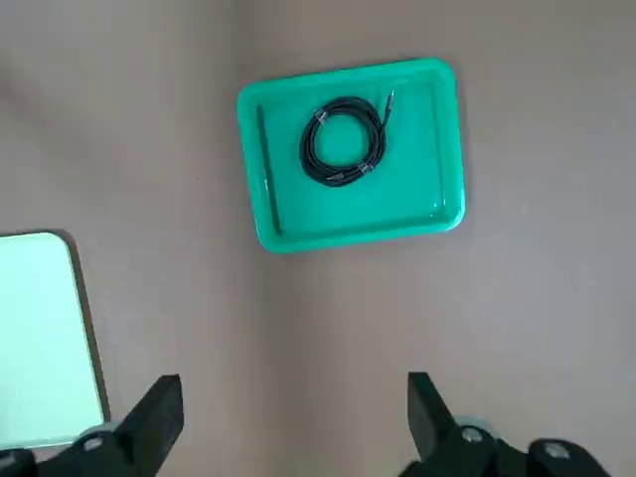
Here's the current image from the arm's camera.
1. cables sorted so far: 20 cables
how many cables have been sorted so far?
20 cables have been sorted so far.
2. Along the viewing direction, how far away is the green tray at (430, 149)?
0.617 m
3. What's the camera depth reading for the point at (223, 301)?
0.655 m
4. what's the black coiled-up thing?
it's a black cable wound into a loop, with a plug at one end.
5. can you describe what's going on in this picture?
a bright green tray with a coiled black cable in it sits on a plain greyish-brown surface. a pale mint rectangular object is partly in view on the left, and two black gripper fingers poke in from the bottom edge.
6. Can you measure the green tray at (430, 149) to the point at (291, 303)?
0.342 m
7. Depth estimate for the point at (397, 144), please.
0.616 m
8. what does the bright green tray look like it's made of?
shiny plastic
